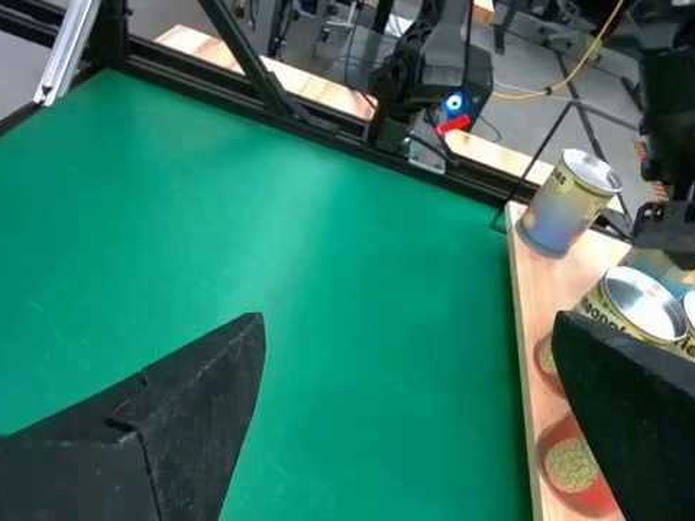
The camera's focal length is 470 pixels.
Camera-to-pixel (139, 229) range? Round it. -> Approximately 44 centimetres.
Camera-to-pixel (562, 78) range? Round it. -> Approximately 352 centimetres.
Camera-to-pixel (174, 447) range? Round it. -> Approximately 7 centimetres.
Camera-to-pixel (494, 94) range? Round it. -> Approximately 294 centimetres.
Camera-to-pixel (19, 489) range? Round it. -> Approximately 4 centimetres.
